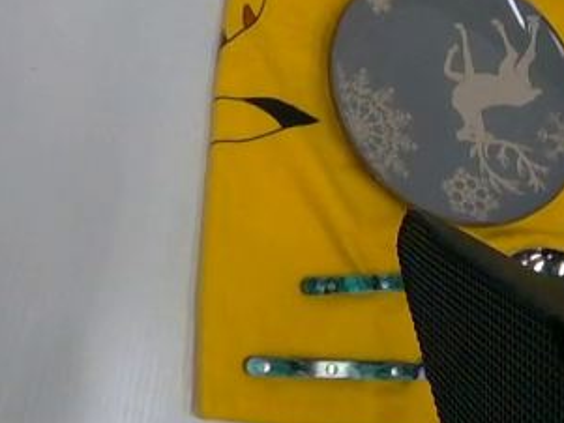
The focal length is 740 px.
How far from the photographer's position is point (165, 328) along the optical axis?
1.547 feet

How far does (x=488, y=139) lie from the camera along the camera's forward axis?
571 millimetres

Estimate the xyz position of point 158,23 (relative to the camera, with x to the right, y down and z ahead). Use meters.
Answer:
(-0.089, -0.136, 0.517)

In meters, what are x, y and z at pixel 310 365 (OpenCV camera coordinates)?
(0.017, 0.098, 0.487)

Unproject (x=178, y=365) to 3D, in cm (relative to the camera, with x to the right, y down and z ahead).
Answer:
(-6.6, 9.7, 46.9)

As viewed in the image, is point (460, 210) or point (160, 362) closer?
point (160, 362)

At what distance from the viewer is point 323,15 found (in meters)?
0.555

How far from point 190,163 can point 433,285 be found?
1.227 ft

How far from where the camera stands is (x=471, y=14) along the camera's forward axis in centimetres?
59.1

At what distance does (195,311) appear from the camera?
479 mm

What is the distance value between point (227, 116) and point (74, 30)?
0.406ft

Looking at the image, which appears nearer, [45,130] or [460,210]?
[45,130]

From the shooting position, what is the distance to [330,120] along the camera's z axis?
0.534m

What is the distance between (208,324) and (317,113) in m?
0.170

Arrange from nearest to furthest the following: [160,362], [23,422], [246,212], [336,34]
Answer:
[23,422]
[160,362]
[246,212]
[336,34]

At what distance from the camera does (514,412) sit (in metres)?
0.109

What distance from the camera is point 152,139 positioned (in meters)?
0.496

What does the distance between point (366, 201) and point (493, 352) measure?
0.415 metres

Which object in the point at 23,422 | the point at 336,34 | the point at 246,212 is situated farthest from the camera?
the point at 336,34

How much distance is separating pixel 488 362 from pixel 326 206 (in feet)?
1.313

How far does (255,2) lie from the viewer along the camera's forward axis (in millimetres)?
540

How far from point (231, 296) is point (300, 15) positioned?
0.218m

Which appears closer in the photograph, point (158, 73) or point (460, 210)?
point (158, 73)
